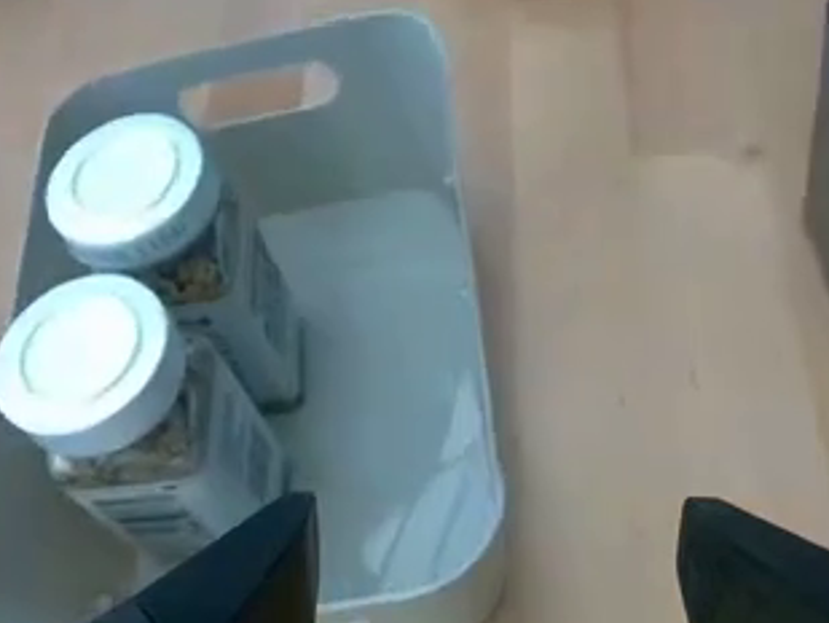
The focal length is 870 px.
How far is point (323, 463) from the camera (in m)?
0.30
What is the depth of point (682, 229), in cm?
31.9
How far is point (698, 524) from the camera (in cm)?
10.0
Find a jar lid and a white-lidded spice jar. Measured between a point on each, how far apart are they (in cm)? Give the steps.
Jar lid: at (89, 347), depth: about 20.5 cm
White-lidded spice jar: at (151, 221), depth: about 22.1 cm
Difference across the image: about 3.4 cm
Depth difference = 22.1 - 20.5 = 1.6 cm
Straight-line distance = sqrt(difference across the image^2 + depth difference^2) = sqrt(3.4^2 + 1.6^2) = 3.8 cm
